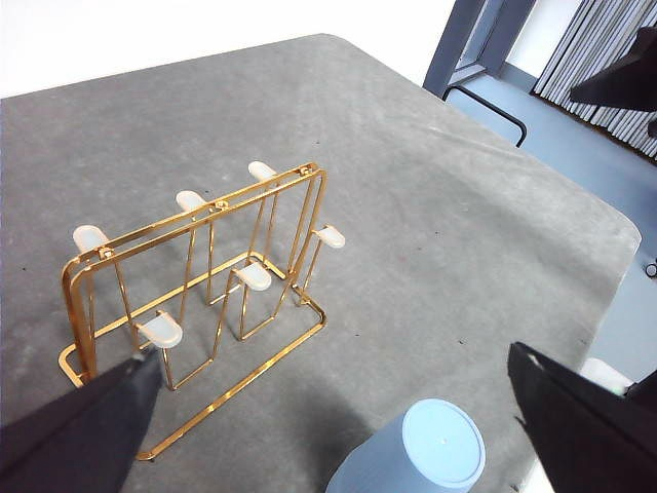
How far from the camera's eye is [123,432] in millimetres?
105

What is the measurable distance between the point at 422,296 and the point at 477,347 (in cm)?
8.9

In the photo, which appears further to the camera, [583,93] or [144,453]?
[144,453]

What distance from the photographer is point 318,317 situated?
1.724 ft

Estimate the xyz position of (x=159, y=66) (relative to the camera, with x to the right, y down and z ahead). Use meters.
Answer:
(-0.305, -0.312, 0.808)

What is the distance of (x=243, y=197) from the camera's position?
62.9cm

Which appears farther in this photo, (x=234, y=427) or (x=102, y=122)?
(x=102, y=122)

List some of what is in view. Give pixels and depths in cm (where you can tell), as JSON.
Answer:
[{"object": "top cup", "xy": [441, 444], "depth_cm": 30.1}, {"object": "cupholder", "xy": [204, 277]}]

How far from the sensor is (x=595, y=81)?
0.302 m

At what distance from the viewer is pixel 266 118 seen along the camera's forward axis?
2.576 ft

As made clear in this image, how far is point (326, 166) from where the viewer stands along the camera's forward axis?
736 mm

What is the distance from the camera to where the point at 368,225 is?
0.662 meters

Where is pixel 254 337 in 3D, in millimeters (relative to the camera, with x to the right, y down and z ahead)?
(-86, 94, 486)

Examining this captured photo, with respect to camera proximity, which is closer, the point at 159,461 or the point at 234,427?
the point at 159,461

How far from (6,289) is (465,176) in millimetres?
681

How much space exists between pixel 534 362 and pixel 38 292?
0.485 m

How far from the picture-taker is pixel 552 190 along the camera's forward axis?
0.869 m

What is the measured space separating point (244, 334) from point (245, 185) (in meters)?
0.247
